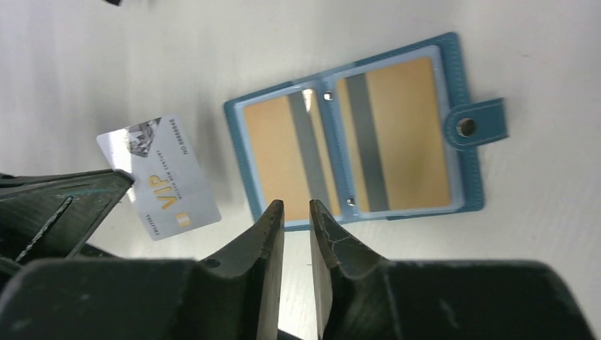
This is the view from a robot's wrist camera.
Question: Under 10 inches from the camera, the spot at (407,71)?
Answer: yes

Question: How far from the camera would you say the spot at (206,81) is? Answer in inches.
Answer: 9.2 inches

Question: Which of the spot at (534,67) and the spot at (16,261) is at the greater distance from the camera?
Answer: the spot at (16,261)

Question: Distance of the spot at (431,184) from the lens? Answer in inches.
Answer: 7.0 inches

Question: depth from camera for the spot at (455,36)
Answer in inches.
Answer: 6.6 inches

Question: In this picture, how far from the camera is the spot at (487,189)? Answer in inches.
Answer: 7.1 inches

